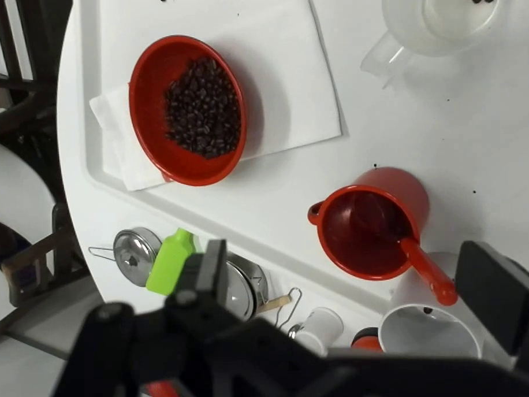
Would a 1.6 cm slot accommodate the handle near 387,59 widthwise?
No

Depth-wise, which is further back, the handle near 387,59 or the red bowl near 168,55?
The red bowl

